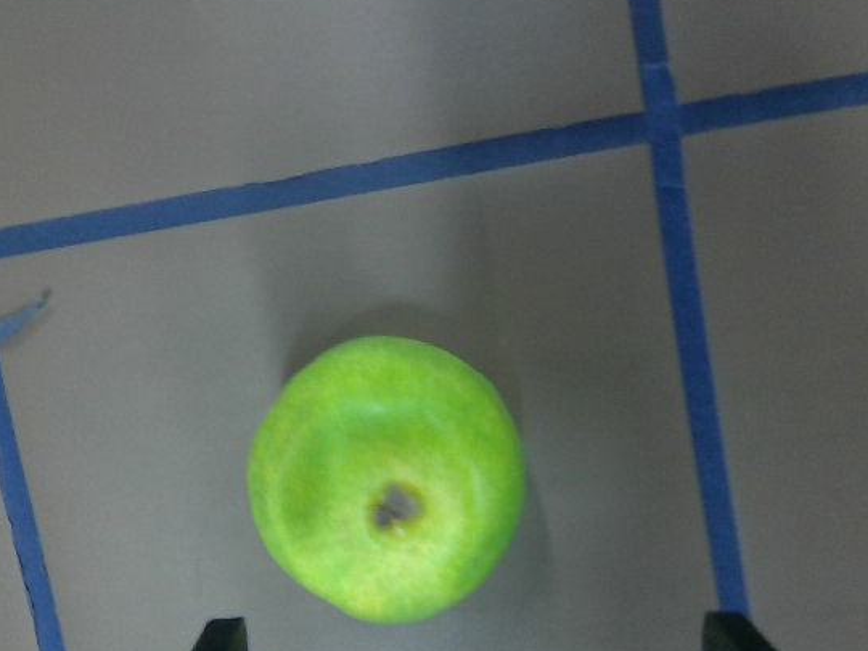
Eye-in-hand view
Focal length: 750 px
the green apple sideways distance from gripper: 0.019 m left.
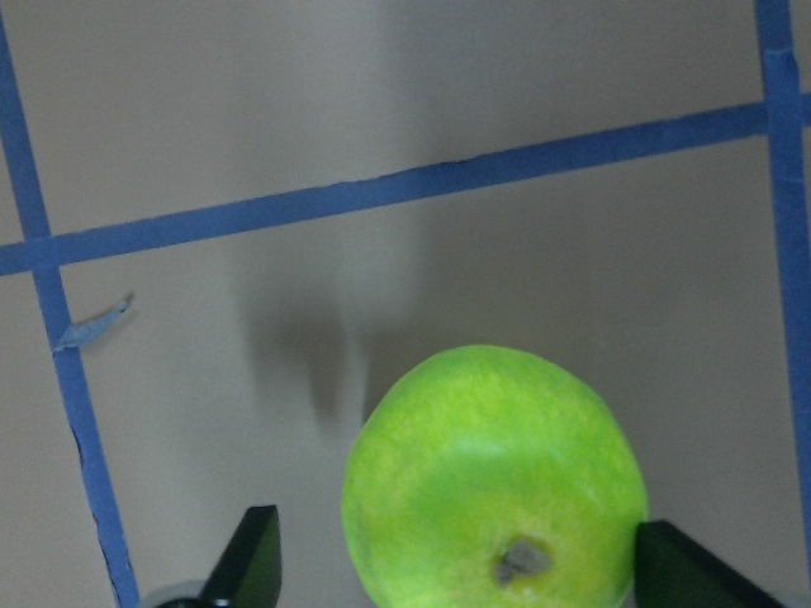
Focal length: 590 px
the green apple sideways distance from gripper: 0.007 m right.
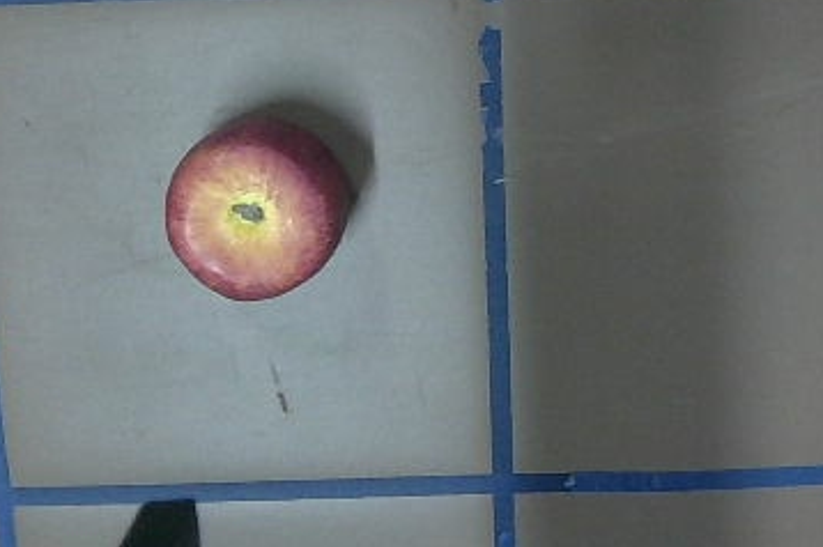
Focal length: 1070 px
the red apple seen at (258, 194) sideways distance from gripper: 0.084 m left.
